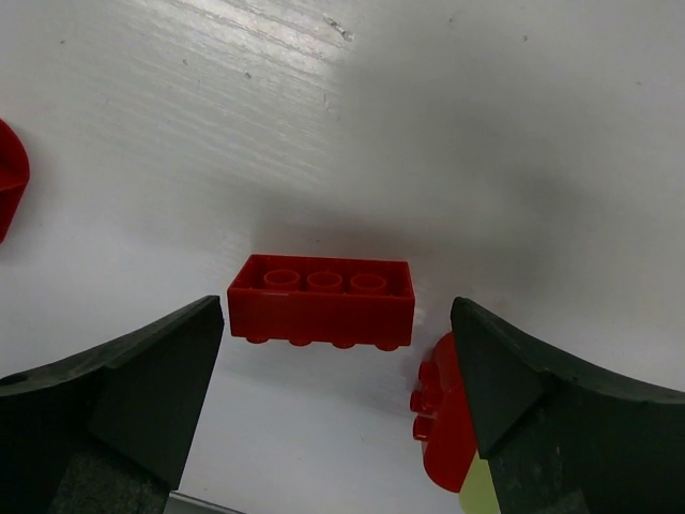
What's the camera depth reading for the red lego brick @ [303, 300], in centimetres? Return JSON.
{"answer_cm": 14.1}
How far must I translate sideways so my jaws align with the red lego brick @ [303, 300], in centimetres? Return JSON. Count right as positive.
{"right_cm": -1.0}
